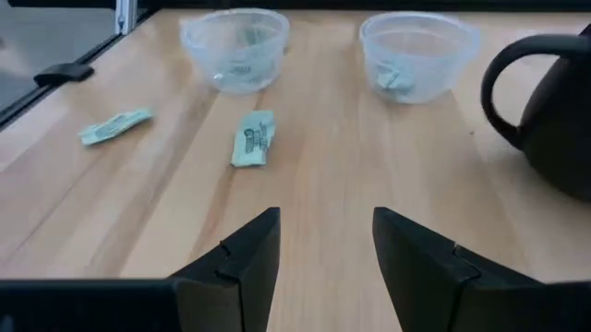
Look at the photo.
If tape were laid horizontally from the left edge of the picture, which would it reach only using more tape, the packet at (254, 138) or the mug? the mug
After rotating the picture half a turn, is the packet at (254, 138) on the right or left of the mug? right
